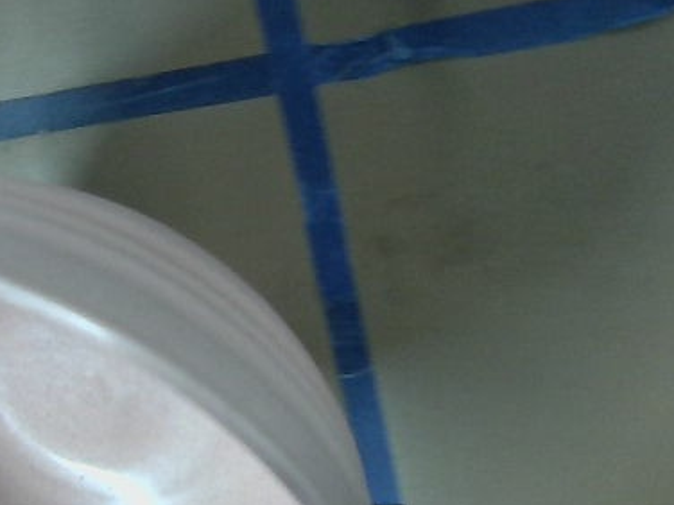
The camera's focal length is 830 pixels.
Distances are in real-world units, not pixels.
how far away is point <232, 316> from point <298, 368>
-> 1.9 cm
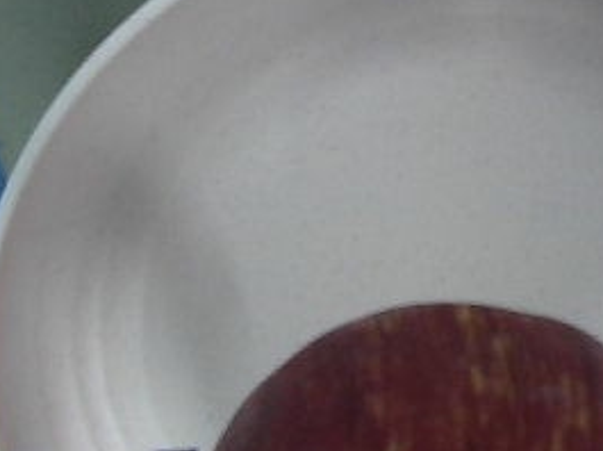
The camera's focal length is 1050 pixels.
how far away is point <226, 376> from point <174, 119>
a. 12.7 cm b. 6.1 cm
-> b
